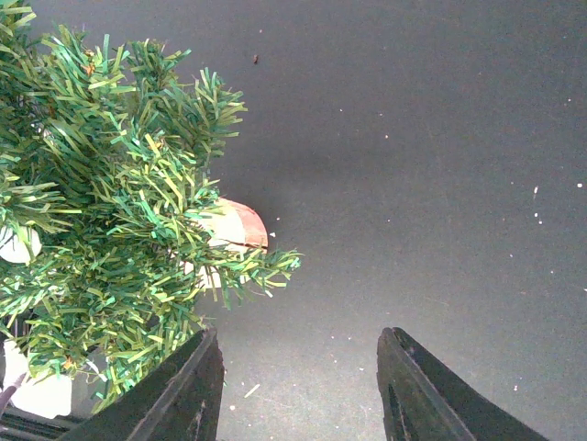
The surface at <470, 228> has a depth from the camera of 32 centimeters.
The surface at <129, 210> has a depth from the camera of 18 centimeters.
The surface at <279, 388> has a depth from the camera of 37 centimeters.
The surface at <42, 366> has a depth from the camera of 14 centimeters.
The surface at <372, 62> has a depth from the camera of 37 centimeters.
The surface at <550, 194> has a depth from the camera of 30 centimeters.
